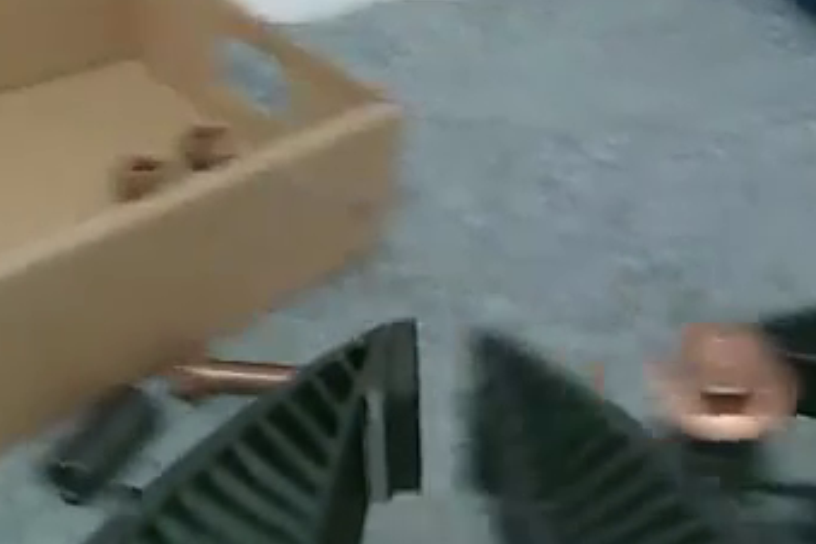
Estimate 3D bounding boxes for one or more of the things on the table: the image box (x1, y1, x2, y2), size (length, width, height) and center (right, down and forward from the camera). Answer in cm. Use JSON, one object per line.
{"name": "black cylinder", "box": [43, 388, 159, 505], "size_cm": [3.3, 1.7, 1.6], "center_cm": [-8.9, 5.2, 33.8]}

